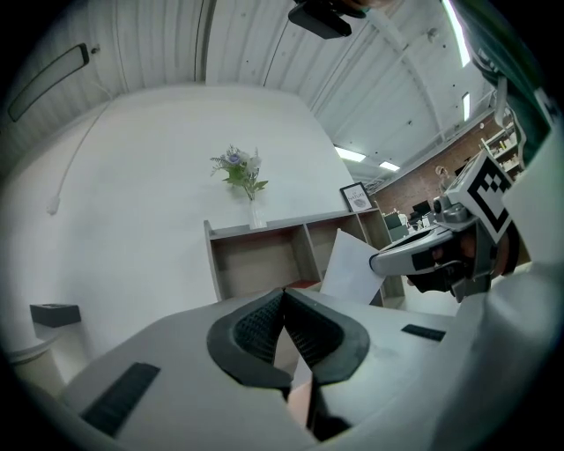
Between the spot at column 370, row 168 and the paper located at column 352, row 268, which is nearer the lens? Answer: paper located at column 352, row 268
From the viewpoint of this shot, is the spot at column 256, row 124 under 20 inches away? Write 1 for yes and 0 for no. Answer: 0
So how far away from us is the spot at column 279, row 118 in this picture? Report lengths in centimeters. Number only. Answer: 78.0
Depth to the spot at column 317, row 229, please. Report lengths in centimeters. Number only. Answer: 59.1
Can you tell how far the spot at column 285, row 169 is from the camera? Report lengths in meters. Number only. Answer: 0.635
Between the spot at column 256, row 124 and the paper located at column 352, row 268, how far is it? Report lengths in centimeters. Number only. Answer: 87.1
